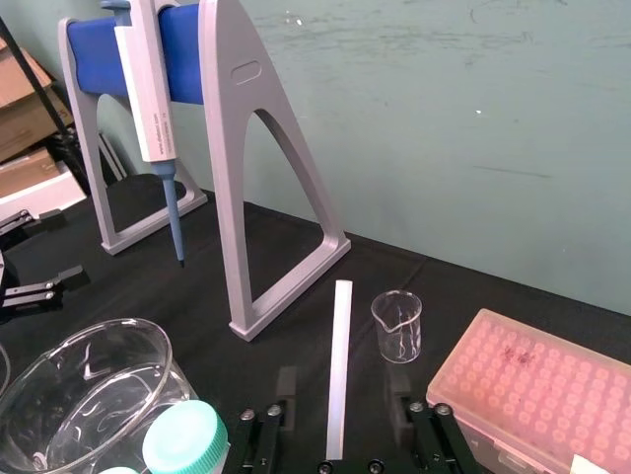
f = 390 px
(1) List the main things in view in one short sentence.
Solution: A pipette on a grey and blue stand, a large glass container, a small beaker, a teal-capped container, a white strip, a pink-lidded box and parts of a robot gripper are on a black surface.
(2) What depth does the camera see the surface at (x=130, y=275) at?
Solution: 0.489m
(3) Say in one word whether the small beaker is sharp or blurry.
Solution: Sharp
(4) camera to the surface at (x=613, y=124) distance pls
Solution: 0.468m
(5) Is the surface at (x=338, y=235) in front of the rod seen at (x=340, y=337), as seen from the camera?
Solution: No
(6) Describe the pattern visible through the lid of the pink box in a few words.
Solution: Rows of small circles
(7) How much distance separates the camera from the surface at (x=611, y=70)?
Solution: 0.440m
